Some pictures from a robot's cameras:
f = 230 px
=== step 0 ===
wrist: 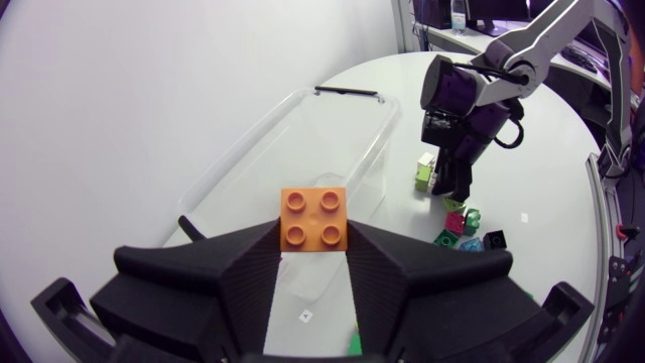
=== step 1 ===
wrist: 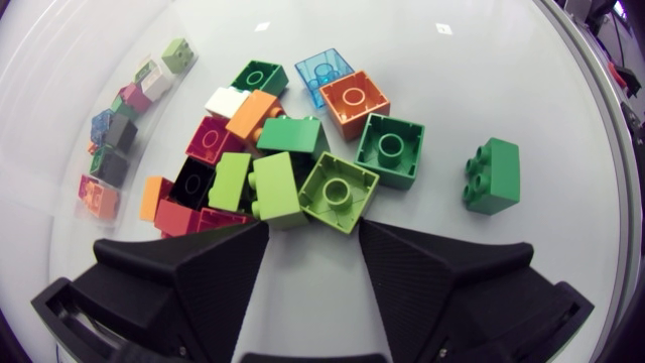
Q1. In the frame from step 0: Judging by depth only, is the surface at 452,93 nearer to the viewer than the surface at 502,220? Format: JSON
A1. {"value": true}

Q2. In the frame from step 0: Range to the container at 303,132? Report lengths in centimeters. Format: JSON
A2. {"value_cm": 40}

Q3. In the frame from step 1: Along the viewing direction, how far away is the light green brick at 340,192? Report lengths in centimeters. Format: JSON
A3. {"value_cm": 11}

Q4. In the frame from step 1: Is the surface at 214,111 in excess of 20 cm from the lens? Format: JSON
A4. {"value": false}

